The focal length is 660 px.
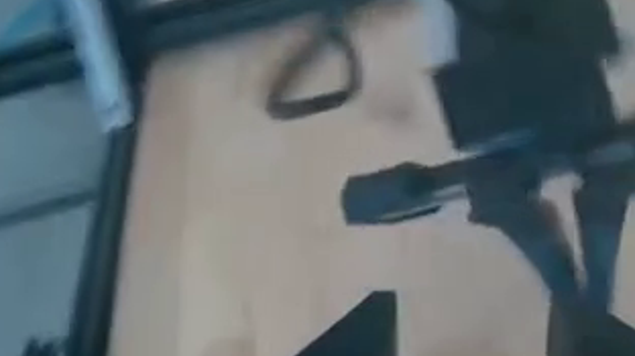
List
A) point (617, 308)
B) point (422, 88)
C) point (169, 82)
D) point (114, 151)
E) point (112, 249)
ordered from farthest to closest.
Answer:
point (169, 82) > point (114, 151) > point (422, 88) > point (112, 249) > point (617, 308)

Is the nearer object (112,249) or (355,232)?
(355,232)

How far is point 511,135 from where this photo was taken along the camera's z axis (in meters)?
0.26

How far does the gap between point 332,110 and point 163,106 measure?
167mm

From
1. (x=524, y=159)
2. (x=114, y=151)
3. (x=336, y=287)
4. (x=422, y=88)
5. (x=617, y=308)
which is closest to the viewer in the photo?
(x=524, y=159)

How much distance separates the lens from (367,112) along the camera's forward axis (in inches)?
21.24

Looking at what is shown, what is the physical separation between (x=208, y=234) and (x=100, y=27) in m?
0.26

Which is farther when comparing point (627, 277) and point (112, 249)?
point (112, 249)

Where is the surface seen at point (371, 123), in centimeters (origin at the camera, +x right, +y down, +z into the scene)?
(4.4, -4.3, 52.9)

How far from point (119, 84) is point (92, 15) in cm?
6.5

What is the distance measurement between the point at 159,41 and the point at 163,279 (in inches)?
13.02

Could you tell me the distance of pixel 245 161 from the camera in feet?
1.75

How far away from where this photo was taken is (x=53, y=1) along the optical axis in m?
0.71

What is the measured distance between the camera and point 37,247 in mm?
536

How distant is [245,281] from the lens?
44.1 cm

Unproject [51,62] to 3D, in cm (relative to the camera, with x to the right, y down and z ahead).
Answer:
(-26.2, -11.4, 71.6)

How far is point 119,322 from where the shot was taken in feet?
1.46

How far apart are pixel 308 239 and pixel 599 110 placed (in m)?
0.24

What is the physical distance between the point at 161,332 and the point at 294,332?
0.09 m

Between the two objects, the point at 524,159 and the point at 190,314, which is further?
the point at 190,314

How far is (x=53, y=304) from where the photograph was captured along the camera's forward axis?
482 millimetres

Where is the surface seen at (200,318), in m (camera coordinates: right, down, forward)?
(-0.073, 0.089, 0.428)

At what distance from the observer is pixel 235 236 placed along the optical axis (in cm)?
47.5
